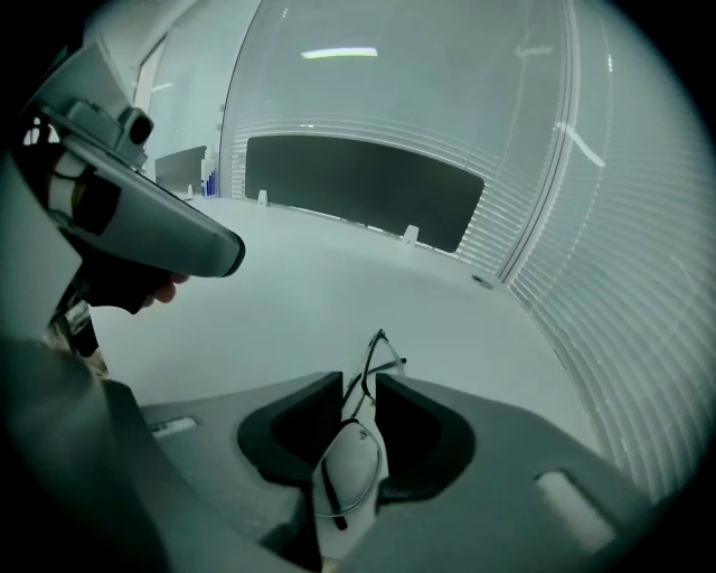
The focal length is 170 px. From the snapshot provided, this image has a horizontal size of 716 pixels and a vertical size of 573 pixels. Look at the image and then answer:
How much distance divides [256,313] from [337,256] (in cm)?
18.6

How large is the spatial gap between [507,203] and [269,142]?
0.778 meters

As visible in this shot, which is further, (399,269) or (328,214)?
(328,214)

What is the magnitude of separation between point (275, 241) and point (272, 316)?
0.213 m

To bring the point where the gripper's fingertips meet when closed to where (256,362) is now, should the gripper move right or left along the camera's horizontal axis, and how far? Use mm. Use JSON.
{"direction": "left", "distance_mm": 89}

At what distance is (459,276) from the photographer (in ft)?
1.221

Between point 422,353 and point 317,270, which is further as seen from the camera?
point 317,270

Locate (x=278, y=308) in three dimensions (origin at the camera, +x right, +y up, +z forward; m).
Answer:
(-0.098, -0.027, 0.197)

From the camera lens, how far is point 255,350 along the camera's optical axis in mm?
149

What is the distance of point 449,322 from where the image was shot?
233 mm

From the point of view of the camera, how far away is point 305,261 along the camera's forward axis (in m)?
0.295

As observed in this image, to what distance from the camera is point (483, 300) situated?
1.013 feet

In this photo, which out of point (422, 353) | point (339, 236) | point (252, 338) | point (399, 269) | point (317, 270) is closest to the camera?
point (252, 338)

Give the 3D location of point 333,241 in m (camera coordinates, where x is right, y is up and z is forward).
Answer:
(-0.056, 0.105, 0.383)

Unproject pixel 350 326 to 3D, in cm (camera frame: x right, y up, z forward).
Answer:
(-0.9, -4.7, 19.8)

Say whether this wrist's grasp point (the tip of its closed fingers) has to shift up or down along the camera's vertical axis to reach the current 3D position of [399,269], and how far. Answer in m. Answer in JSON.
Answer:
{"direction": "up", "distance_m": 0.089}

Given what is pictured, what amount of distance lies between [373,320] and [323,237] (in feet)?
0.844

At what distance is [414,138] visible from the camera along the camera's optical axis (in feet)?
1.222

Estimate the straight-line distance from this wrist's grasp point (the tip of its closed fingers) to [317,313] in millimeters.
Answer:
108

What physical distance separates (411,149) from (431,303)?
43.4 cm

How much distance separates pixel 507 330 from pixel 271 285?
398 millimetres

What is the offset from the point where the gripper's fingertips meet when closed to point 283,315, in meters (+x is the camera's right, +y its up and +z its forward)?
(-0.081, 0.020, 0.085)

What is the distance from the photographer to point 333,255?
0.328 meters

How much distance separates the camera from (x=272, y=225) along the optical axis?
0.408 metres

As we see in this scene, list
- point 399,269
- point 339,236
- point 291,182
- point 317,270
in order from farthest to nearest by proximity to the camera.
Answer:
point 291,182 → point 339,236 → point 399,269 → point 317,270

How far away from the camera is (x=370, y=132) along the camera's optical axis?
39.3 cm

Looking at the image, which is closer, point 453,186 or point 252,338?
point 252,338
